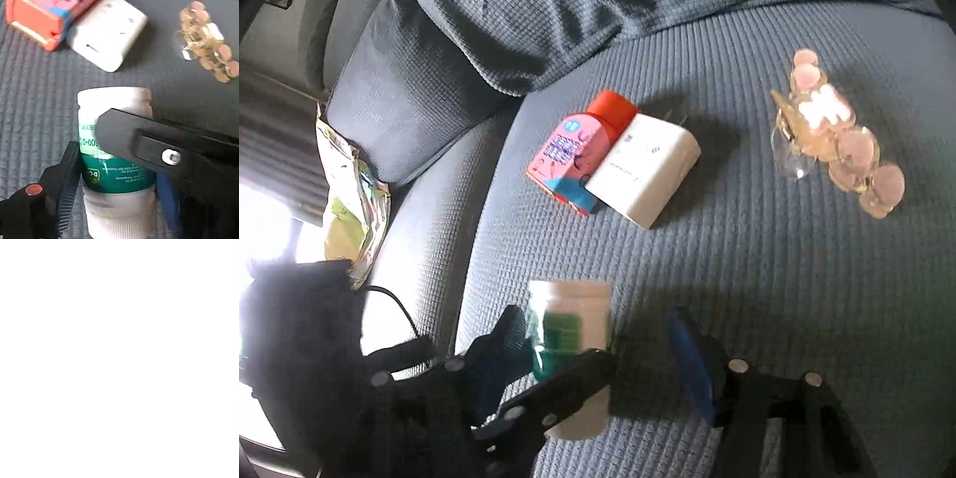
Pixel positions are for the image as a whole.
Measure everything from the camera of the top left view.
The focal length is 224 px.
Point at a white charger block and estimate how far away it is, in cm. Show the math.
Position in the image: (108, 31)
Endpoints: (84, 15), (131, 47)
Apparent size = √((131 - 84)² + (47 - 15)²) = 57 px
True size ≈ 4.2 cm
Distance = focal length × true size / apparent size = 224 × 4.2 / 57 = 16.5 cm
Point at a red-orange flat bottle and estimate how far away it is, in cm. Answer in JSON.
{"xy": [52, 6], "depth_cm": 13.5}
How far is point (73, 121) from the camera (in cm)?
14.5
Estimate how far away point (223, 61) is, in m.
0.201
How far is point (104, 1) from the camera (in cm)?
17.2
